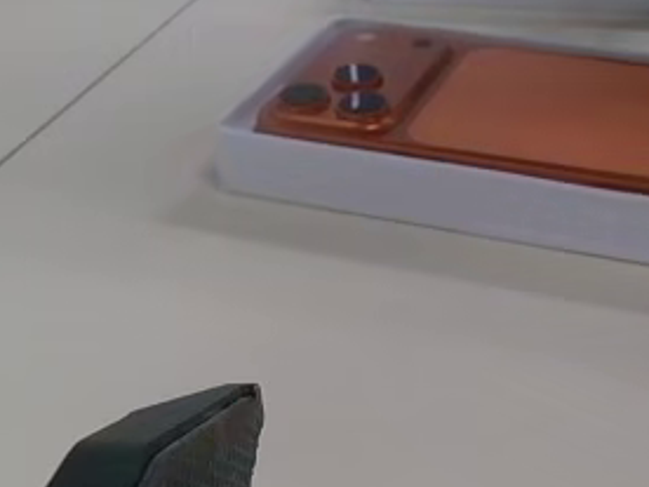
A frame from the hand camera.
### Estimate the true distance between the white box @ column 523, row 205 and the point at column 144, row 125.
14.4 cm

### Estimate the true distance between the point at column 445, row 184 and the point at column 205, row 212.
7.4 cm

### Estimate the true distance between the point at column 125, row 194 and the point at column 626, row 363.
16.1 cm

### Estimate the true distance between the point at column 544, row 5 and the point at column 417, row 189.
17.3 cm

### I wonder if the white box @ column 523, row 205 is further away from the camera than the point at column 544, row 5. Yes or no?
no

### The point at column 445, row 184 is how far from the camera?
25.2 cm

